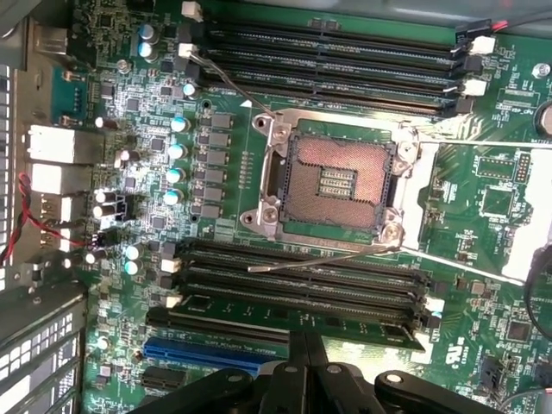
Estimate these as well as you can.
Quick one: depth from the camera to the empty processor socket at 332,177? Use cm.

19.6 centimetres

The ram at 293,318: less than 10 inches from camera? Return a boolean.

true

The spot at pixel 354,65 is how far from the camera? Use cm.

18.4 centimetres

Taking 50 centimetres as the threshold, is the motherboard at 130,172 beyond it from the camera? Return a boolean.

false

